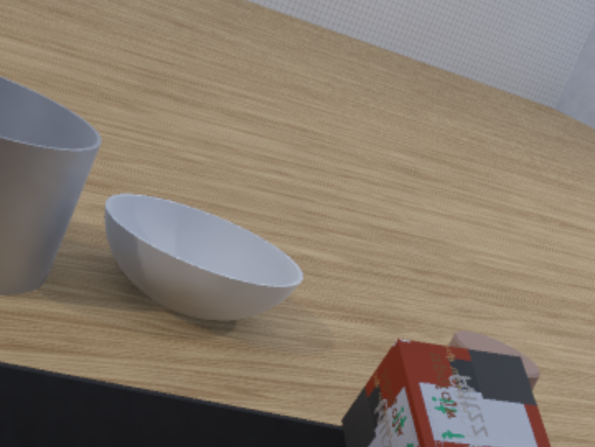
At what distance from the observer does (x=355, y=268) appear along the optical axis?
1.413 metres

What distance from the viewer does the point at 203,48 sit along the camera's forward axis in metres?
2.617

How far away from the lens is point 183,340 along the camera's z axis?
3.245 feet

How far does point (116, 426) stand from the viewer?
0.669 m

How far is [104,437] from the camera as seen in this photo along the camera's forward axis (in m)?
0.669

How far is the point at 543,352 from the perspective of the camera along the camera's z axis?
1389mm

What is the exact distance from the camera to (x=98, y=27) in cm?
232.6
